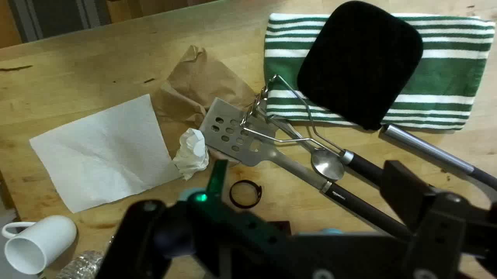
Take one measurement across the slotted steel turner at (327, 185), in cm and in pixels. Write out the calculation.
Real size: about 40.7 cm
Endpoints: (205, 117), (408, 230)
Size in pixels = sqrt((408 - 205)^2 + (230 - 117)^2) = 232 px
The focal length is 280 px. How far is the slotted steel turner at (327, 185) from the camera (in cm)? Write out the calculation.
Depth = focal length * real size / size in pixels = 280 * 40.7 / 232 = 49.1 cm
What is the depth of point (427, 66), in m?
0.444
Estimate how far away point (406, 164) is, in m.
0.496
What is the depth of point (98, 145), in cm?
55.0
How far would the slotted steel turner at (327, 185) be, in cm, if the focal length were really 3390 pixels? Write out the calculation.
Depth = focal length * real size / size in pixels = 3390 * 40.7 / 232 = 594.7 cm
